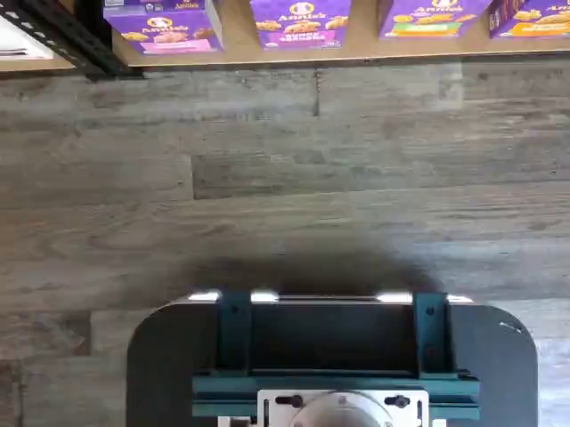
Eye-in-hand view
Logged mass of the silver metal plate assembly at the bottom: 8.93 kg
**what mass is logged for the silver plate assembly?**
The logged mass is 8.93 kg.

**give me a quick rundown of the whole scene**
The camera looks down at a grey wood-plank floor, with a row of purple Annie's boxes on a tan shelf along the top edge. At the bottom is a dark rounded platform carrying a teal-green bracket and a silver metal plate. The floor between the shelf and the platform is clear.

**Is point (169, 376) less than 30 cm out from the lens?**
no

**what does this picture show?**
It's a top-down view of a shelf edge with purple Annie's boxes above a wood-look floor, with part of a dark device with a metal plate at the bottom.

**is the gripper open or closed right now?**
I can't tell, because no fingers or jaws are clearly visible in the frame.

